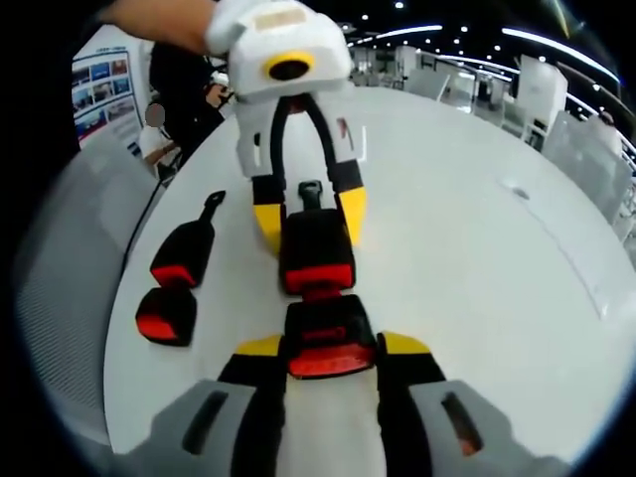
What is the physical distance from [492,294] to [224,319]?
21.7 cm

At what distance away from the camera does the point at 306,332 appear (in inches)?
4.10

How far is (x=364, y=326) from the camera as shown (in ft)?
0.35

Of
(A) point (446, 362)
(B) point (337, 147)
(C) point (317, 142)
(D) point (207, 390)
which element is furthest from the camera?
(C) point (317, 142)

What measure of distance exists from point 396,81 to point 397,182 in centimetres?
592.7

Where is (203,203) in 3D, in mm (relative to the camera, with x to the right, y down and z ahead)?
(-169, -57, 254)

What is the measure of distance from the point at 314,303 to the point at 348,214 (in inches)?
2.88

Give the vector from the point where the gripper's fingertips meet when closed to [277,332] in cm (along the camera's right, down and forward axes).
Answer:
(-3.6, -0.2, 0.6)

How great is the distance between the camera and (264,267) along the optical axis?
17.1cm

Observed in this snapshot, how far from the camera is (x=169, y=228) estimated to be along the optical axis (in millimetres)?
225

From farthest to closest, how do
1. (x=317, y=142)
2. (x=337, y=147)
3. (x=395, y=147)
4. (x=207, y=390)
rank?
1. (x=317, y=142)
2. (x=395, y=147)
3. (x=337, y=147)
4. (x=207, y=390)

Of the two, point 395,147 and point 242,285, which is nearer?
point 242,285

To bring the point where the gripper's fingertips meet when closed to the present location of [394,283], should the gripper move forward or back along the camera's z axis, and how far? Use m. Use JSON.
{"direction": "forward", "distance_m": 0.026}

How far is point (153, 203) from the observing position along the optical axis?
0.929 ft

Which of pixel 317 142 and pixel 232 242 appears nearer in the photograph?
pixel 232 242

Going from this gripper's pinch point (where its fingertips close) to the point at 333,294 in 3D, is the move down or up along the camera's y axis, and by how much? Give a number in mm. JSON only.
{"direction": "up", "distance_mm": 29}

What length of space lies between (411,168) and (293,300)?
0.812 feet

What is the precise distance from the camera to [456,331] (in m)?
0.12

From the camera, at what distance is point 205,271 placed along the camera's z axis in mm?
171

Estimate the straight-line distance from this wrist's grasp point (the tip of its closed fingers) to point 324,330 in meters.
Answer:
0.03

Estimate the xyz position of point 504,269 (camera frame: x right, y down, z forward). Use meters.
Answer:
(0.171, 0.025, 0.145)

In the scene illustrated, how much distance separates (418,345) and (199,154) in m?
0.57

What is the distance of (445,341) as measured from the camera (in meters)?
0.12

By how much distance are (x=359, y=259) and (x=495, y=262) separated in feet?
0.45

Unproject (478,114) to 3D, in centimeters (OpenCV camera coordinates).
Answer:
(368.0, -309.9, 328.9)

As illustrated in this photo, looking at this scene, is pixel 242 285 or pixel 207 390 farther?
pixel 242 285

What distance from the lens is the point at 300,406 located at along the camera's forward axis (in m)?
0.10
